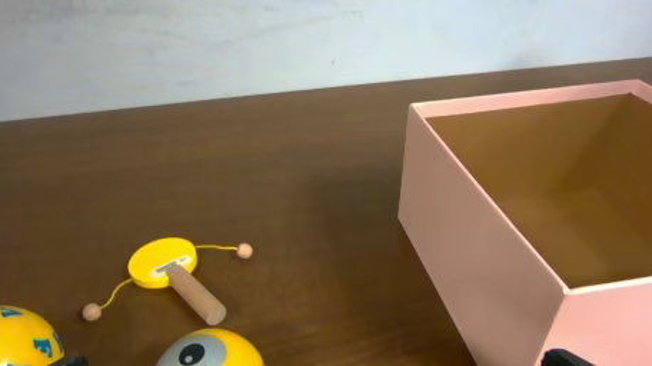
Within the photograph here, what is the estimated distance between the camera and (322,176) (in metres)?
0.447

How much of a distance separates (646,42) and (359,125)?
48.8 cm

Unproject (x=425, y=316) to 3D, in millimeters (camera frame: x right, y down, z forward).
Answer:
(66, 89, 304)

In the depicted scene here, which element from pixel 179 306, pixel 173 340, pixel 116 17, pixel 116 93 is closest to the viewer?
pixel 173 340

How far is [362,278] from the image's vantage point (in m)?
0.334

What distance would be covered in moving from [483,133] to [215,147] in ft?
0.910

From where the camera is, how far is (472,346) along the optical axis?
0.274 m

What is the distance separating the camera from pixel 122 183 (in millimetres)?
443

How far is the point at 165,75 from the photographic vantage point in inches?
22.70

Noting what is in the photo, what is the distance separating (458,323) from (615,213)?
0.193 m

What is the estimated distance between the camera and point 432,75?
653 millimetres

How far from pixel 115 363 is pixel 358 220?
210mm

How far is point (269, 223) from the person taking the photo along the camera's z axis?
38.9 cm

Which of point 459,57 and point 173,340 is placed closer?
point 173,340

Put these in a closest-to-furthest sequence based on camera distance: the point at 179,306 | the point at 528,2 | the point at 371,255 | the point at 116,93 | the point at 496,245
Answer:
the point at 496,245, the point at 179,306, the point at 371,255, the point at 116,93, the point at 528,2

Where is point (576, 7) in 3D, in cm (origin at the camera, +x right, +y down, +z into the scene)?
(34.2, -23.8, 64.9)

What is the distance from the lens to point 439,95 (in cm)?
60.4

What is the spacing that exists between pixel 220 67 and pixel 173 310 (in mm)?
361

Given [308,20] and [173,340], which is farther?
[308,20]

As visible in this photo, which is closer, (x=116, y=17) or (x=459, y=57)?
(x=116, y=17)

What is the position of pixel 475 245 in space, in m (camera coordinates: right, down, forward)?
(0.083, 0.035, 0.257)

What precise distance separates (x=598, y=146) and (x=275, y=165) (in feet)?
0.946

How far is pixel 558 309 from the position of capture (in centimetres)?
18.8
